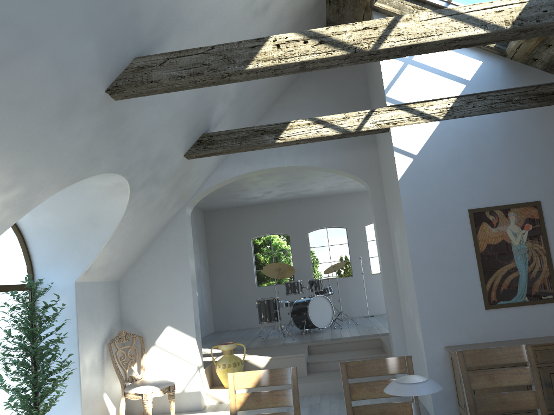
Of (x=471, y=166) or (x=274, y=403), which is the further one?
(x=471, y=166)

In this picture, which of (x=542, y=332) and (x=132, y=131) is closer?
(x=132, y=131)

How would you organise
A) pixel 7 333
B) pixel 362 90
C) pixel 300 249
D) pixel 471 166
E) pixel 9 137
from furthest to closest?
pixel 300 249
pixel 362 90
pixel 471 166
pixel 7 333
pixel 9 137

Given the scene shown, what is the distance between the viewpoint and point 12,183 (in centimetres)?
345

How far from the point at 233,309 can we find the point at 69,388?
6.38m

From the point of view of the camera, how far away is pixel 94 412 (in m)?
5.60

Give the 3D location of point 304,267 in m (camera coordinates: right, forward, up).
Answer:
(0.66, 11.57, -1.45)

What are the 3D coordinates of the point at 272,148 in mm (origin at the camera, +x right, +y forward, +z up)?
(-57, 6723, 819)

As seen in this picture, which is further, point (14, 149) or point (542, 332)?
point (542, 332)

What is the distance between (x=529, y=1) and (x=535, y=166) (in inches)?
88.3

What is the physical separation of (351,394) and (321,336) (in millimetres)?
5474

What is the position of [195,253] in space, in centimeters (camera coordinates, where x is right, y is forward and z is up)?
(-183, 1078, -103)

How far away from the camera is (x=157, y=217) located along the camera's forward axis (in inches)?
244

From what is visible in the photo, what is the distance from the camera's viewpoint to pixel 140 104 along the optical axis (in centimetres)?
408

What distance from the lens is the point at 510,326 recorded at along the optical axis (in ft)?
16.1

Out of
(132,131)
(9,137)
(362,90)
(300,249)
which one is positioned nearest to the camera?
(9,137)

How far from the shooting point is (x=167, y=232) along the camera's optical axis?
6720 millimetres

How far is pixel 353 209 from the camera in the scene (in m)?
11.6

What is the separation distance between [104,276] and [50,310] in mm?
791

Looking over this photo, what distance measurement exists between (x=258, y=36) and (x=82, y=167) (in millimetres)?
2230

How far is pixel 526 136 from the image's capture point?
16.8 ft

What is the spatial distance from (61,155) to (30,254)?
241cm

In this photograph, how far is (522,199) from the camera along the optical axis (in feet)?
16.6
